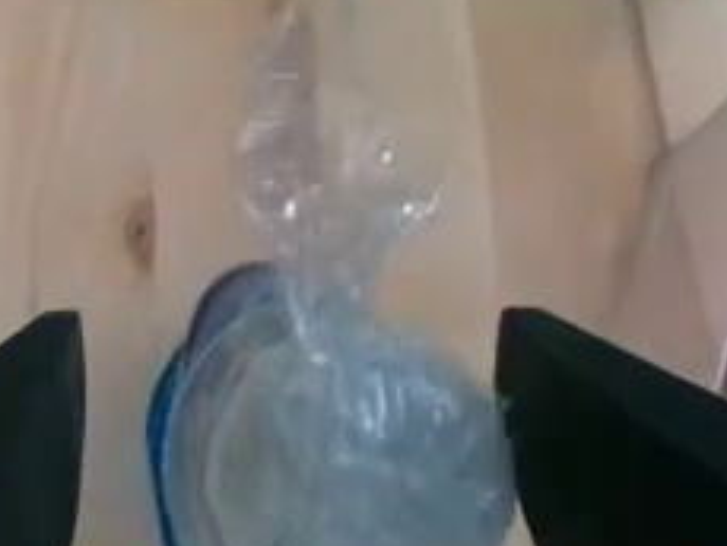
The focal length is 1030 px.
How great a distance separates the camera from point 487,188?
282 millimetres

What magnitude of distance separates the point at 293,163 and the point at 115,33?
6.0cm

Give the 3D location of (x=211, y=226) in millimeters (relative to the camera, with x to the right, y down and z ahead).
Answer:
(-40, -12, 265)

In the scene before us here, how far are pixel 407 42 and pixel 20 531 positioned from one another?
227mm

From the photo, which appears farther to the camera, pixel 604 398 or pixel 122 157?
pixel 122 157

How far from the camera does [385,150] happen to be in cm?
27.8

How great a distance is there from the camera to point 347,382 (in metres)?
0.110

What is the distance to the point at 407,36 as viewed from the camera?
0.287 metres

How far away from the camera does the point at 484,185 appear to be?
28.2 centimetres

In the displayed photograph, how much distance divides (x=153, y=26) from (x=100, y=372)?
0.094m

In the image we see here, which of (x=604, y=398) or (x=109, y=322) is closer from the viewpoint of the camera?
(x=604, y=398)

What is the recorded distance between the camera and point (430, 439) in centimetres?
11.0

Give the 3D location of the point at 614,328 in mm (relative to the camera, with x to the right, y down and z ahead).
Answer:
(63, 14, 280)

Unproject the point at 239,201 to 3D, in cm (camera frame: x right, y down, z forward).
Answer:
(-3.3, -1.9, 26.8)

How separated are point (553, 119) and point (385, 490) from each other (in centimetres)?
19.8

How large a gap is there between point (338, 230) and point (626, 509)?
18.8cm

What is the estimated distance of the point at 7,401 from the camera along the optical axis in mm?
80

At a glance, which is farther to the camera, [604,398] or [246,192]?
[246,192]

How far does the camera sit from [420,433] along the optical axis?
0.110 m

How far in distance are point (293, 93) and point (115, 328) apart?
0.258ft

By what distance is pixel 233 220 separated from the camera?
0.873ft
